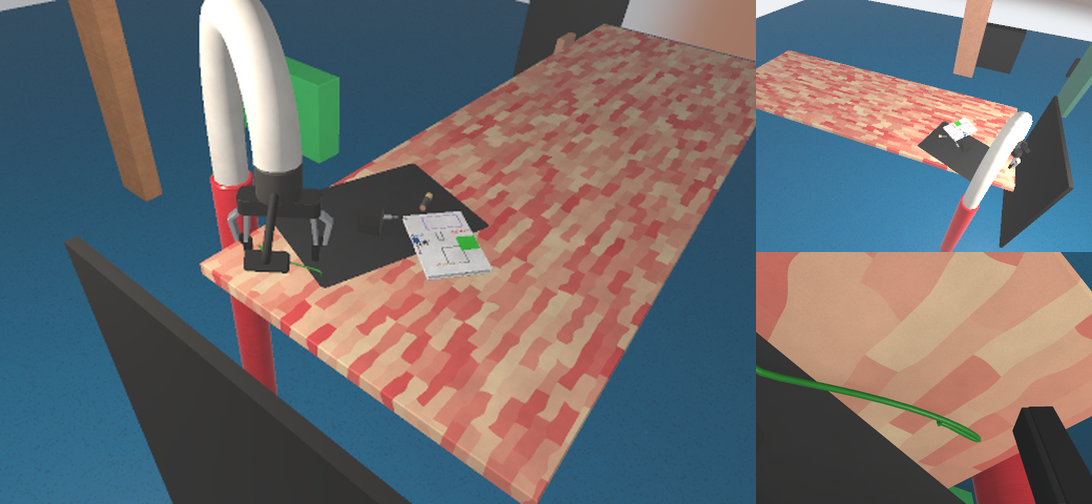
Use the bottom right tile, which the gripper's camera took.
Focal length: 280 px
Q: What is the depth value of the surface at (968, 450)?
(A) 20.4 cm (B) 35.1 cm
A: A
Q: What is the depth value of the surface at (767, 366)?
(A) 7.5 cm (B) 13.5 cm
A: B
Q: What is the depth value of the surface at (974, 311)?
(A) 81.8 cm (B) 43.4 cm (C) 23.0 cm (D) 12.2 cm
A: D
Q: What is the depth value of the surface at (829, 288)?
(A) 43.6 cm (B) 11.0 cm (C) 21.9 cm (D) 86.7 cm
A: B
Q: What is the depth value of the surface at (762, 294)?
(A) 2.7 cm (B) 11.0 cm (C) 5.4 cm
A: B
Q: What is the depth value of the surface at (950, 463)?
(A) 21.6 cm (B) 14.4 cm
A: A
